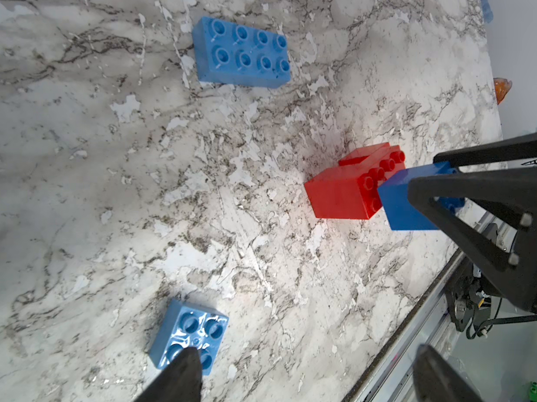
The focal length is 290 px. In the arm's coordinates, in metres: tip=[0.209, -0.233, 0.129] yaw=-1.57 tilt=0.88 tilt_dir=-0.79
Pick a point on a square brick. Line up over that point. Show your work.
Square brick: at (189, 331)
Where the gripper would land: (179, 293)
Offset right in the image ≈ -0.001 m
Offset up in the image ≈ -0.017 m
Image right, in the arm's axes = (cos(yaw), sin(yaw)) = (cos(-1.57), sin(-1.57)) = (0.001, -1.000)
Image up, in the arm's axes = (-sin(yaw), cos(yaw)) = (1.000, 0.001)
Move = offset right · image right + offset up · image up = -0.001 · (0.001, -1.000) + (-0.017) · (1.000, 0.001) = (-0.017, 0.001) m
Goal = tip + move = (0.209, -0.233) + (-0.017, 0.001) = (0.192, -0.232) m
Length of the move = √((-0.017)² + 0.001²) = 0.017 m
Lined up before the move (within 0.02 m)? 0.017 < 0.02, so yes
